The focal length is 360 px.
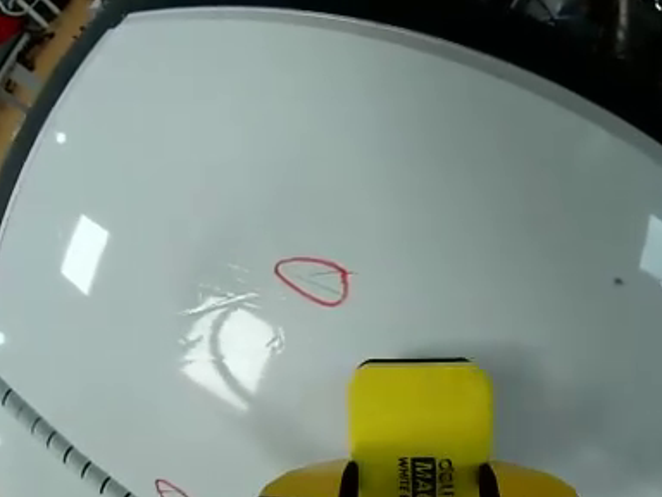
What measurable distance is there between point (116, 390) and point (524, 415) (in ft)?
0.775

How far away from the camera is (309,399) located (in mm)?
160

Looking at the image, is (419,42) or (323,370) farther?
(419,42)

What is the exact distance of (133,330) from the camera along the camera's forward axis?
0.196 meters

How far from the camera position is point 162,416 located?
0.179 m

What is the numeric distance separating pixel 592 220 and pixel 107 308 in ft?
0.944

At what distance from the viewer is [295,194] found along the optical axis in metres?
0.187

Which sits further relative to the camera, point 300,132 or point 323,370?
point 300,132

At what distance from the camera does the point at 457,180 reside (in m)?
0.168

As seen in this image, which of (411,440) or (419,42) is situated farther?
(419,42)

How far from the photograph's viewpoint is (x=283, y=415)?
0.162m

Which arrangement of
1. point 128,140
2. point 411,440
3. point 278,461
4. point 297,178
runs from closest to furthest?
point 411,440 < point 278,461 < point 297,178 < point 128,140

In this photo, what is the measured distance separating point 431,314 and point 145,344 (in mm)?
163

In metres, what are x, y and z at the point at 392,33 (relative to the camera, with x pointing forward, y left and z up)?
(0.203, -0.030, 0.139)

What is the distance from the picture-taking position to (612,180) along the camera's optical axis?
5.83 inches

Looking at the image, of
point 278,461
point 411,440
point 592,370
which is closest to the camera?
point 411,440

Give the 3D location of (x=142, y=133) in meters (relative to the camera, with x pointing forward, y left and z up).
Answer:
(0.234, 0.143, 0.087)

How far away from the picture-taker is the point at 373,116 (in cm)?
18.8

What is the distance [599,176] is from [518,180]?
0.048 meters

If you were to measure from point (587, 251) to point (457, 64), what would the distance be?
12.8 centimetres

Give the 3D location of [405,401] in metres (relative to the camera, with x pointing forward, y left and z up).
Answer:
(0.102, -0.022, -0.046)

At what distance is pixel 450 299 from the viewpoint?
155 mm

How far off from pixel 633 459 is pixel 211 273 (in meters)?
0.244
